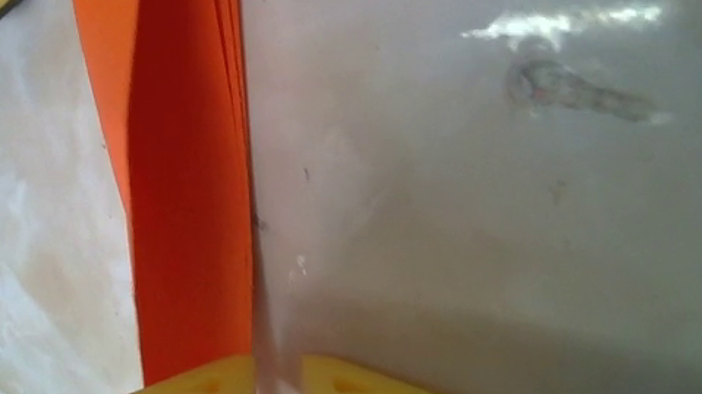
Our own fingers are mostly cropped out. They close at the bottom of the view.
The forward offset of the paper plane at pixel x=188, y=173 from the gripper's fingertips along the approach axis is 1.7 cm.
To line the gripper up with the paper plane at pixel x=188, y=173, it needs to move 1.5 cm left.
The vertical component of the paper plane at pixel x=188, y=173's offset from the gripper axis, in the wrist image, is 2.9 cm up.
